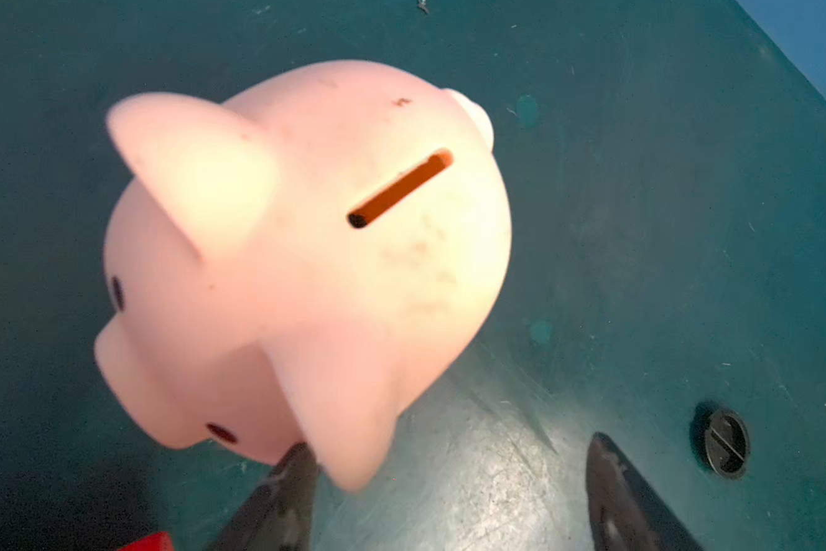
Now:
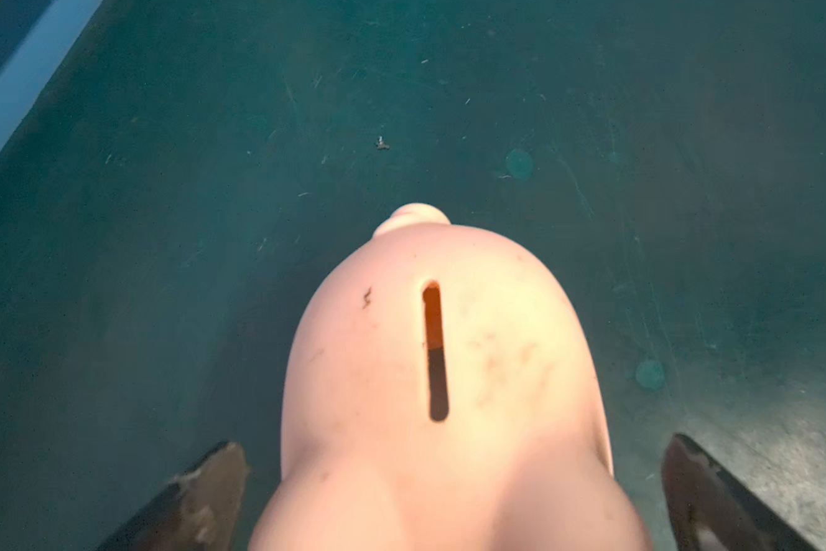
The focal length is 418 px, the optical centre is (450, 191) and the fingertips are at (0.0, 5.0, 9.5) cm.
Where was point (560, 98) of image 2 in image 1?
[584, 80]
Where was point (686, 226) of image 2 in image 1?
[617, 243]
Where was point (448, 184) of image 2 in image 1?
[465, 84]
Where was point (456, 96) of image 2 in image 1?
[506, 14]
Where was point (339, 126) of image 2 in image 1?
out of view
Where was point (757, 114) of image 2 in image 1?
[701, 196]
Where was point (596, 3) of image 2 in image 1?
[646, 28]
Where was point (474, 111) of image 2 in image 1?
[514, 39]
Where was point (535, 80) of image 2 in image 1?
[573, 51]
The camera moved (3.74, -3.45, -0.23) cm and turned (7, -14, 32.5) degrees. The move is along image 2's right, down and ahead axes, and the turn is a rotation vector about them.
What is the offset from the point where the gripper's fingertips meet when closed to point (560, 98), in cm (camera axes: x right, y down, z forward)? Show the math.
In image 1: (584, 80)
Lens distortion: small
Corrected for the turn = (584, 80) rotated by (-7, 14, -32.5) degrees = (620, 37)
Disparity in y = 37 − 98 = -61 px
Pixels from centre = 37 − 191 = -154 px
Depth = (focal length × move down − pixels from centre × move ahead) / disparity = (418 × (-3.45) − (-154) × (-0.23)) / (-61) = (-1442.1 − 35.42) / (-61) = -1477.52 / (-61) = 24.2 cm
Right of the camera ≈ 6.4 cm
Down from the camera ≈ -5.1 cm
From the fingertips = (right, down, depth) − fingertips = (6.4, -5.1, 24.2) − (0.0, 5.0, 9.5) = (6.4, -10.1, 14.7) cm
Would closing now pinch that exact spot? no
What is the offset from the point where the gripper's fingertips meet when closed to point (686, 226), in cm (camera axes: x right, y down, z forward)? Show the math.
In image 1: (617, 243)
Lens distortion: small
Corrected for the turn = (617, 243) rotated by (-7, 14, -32.5) degrees = (766, 159)
Disparity in x = 766 − 686 = 80 px
Pixels from centre = 766 − 450 = 316 px
Depth = (focal length × move right − pixels from centre × move ahead) / disparity = (418 × 3.74 − 316 × (-0.23)) / 80 = (1563.32 − (-72.68)) / 80 = 1636 / 80 = 20.4 cm
Right of the camera = (x − centre x) × depth / focal length = (686 − 450) × 20.4 / 418 = 11.5 cm
Down from the camera = (y − centre y) × depth / focal length = (226 − 191) × 20.4 / 418 = 1.7 cm
From the fingertips = (right, down, depth) − fingertips = (11.5, 1.7, 20.4) − (0.0, 5.0, 9.5) = (11.5, -3.3, 10.9) cm
Would closing now pinch that exact spot? no
